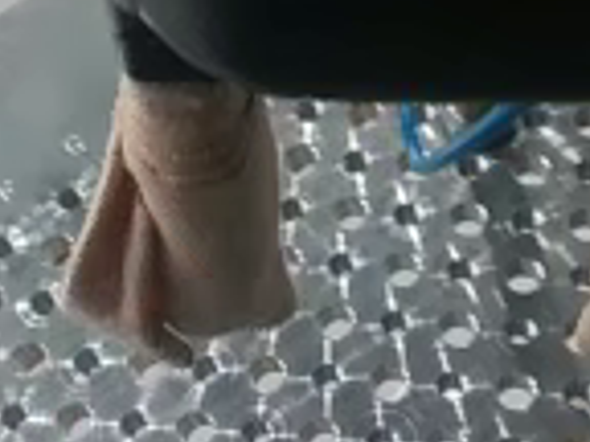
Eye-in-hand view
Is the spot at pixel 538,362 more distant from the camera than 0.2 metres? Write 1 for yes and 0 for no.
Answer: 1
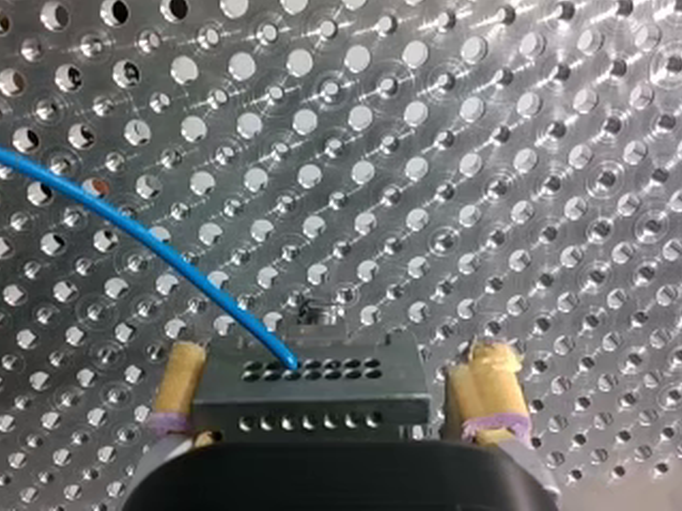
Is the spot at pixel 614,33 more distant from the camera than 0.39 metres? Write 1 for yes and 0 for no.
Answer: 0
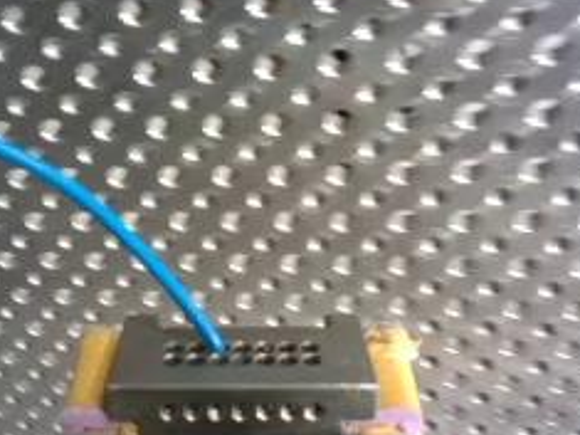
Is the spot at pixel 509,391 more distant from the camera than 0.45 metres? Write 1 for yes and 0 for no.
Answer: 0
